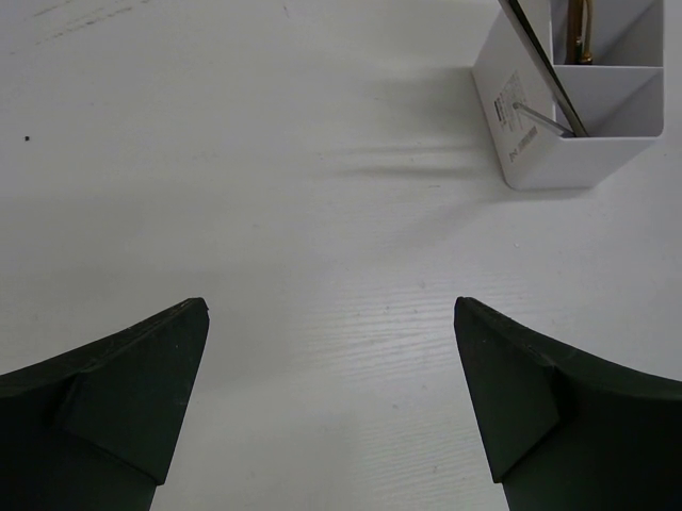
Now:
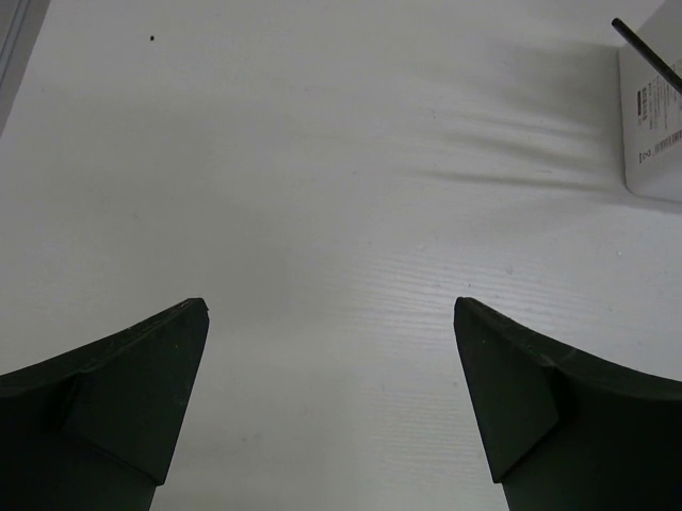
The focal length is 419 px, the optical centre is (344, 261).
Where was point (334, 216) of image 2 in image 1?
[244, 272]
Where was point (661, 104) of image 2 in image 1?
[513, 109]
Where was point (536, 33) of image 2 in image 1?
[398, 67]
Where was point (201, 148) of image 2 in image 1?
[97, 235]
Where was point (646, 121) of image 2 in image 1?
[506, 125]
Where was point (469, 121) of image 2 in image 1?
[355, 156]
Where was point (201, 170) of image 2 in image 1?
[101, 257]
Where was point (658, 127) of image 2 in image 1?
[516, 129]
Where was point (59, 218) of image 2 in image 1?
out of view
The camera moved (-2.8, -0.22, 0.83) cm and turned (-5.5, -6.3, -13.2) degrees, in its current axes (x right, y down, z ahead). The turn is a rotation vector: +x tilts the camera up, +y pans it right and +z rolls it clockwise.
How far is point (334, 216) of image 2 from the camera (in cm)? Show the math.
Match in image 1: (244, 272)
Lens distortion: small
Corrected for the turn = (244, 272) rotated by (5.5, 6.3, 13.2) degrees = (296, 215)
Parallax in x = 296 − 334 = -38 px
Pixels from centre = 296 − 344 = -48 px
Depth = (focal length × move right − pixels from centre × move ahead) / parallax = (419 × (-2.8) − (-48) × 0.83) / (-38) = (-1173.2 − (-39.84)) / (-38) = -1133.36 / (-38) = 29.8 cm
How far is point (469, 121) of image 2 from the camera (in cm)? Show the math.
Match in image 1: (355, 156)
Lens distortion: small
Corrected for the turn = (355, 156) rotated by (5.5, 6.3, 13.2) degrees = (432, 122)
Parallax in x = 432 − 469 = -37 px
Pixels from centre = 432 − 344 = 88 px
Depth = (focal length × move right − pixels from centre × move ahead) / parallax = (419 × (-2.8) − 88 × 0.83) / (-37) = (-1173.2 − 73.04) / (-37) = -1246.24 / (-37) = 33.7 cm
